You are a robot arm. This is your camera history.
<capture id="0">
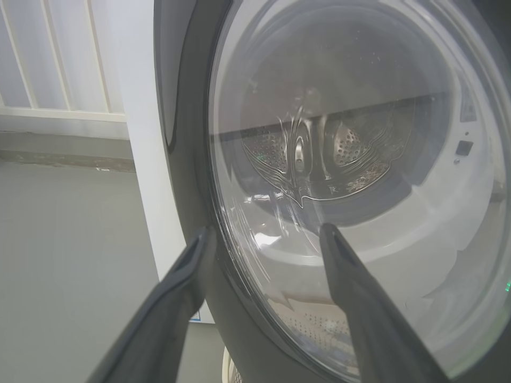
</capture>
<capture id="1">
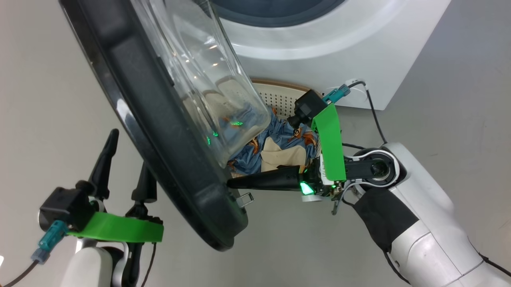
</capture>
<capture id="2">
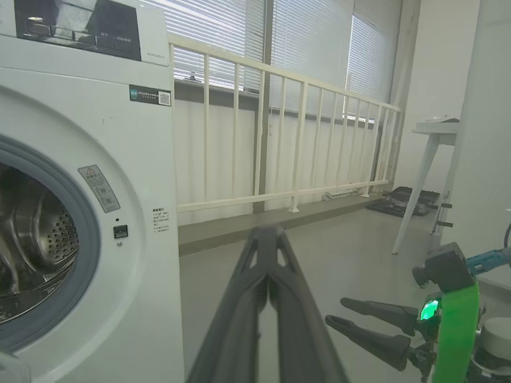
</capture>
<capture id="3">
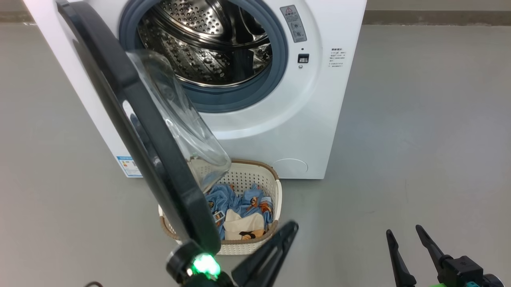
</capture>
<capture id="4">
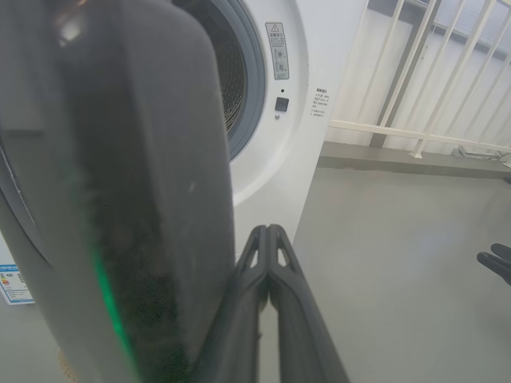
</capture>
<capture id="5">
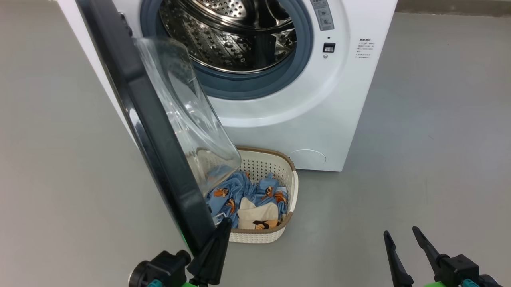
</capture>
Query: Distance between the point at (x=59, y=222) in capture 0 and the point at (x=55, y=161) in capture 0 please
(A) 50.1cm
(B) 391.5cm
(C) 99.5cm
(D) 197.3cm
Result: A
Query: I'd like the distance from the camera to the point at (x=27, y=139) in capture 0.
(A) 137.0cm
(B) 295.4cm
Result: A
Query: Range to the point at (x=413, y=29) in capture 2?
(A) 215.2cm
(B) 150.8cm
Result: A
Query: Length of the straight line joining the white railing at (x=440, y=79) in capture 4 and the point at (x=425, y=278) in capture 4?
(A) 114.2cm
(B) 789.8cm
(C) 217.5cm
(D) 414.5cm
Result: A
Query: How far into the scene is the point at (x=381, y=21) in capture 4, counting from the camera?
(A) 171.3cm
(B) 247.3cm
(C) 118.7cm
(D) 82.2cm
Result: C
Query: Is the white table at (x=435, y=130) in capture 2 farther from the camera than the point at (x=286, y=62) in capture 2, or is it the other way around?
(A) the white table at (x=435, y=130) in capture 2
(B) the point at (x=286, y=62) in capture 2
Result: B
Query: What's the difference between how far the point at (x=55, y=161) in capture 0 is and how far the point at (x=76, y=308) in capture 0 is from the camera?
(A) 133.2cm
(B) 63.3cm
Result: B
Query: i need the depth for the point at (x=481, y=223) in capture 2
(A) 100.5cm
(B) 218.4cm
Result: A
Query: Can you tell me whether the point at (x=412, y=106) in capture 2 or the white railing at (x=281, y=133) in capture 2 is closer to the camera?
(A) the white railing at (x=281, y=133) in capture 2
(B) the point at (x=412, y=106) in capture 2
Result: A
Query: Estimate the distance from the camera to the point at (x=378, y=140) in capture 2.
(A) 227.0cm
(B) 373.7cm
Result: A
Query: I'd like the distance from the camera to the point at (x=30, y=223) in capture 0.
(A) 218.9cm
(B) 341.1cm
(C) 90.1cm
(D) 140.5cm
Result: C
